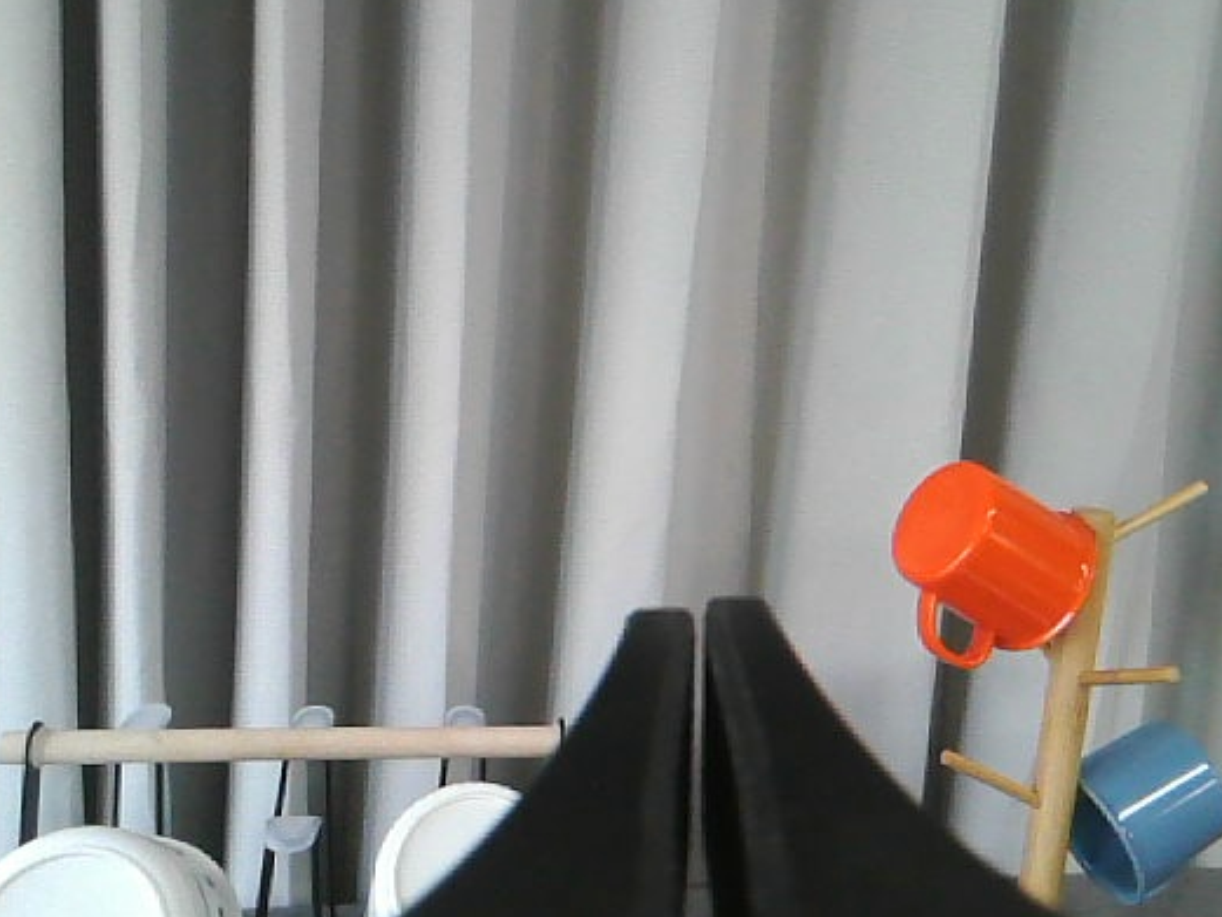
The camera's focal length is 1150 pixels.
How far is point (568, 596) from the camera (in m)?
0.68
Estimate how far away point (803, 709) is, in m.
0.09
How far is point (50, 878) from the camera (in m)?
0.42
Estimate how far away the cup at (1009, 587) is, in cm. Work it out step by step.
Real size ≈ 8.7 cm
Opposite edges: (897, 530), (1071, 619)
Size in pixels = √((1071 - 897)² + (619 - 530)²) = 195 px
Distance = focal length × real size / size in pixels = 1150 × 8.7 / 195 = 51.3 cm
